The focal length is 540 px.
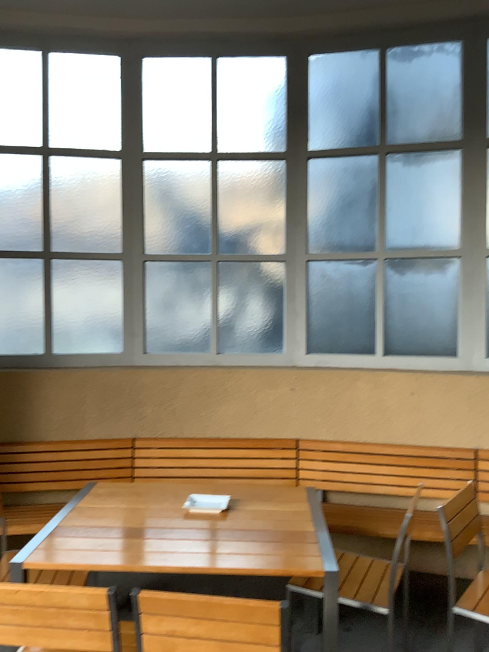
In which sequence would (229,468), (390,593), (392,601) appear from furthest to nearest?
(229,468), (392,601), (390,593)

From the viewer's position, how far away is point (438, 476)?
3359mm

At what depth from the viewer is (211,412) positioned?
364cm

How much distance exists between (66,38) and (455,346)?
10.7ft

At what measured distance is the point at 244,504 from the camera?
2566 mm

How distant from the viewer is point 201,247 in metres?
3.79

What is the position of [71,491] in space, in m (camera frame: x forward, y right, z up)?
(3.47, -1.10, -1.10)

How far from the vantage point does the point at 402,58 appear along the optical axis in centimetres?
357

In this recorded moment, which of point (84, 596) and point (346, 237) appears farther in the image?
point (346, 237)

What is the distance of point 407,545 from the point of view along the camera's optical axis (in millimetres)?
3410

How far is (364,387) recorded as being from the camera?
3.57m

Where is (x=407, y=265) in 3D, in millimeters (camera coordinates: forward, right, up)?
(3639, 1096, 360)

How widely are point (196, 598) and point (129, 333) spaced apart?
240 centimetres

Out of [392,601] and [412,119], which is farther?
[412,119]

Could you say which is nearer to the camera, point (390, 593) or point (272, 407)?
point (390, 593)

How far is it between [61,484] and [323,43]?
3361mm

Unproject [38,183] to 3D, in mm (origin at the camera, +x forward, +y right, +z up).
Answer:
(3652, -1376, 908)

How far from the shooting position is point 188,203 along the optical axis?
3775 millimetres

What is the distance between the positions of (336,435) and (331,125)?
2.09 metres

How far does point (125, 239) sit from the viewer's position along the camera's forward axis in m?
3.75

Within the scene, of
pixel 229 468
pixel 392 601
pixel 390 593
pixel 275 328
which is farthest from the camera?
pixel 275 328

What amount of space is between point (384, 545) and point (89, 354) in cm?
229

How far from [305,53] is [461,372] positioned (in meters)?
2.35
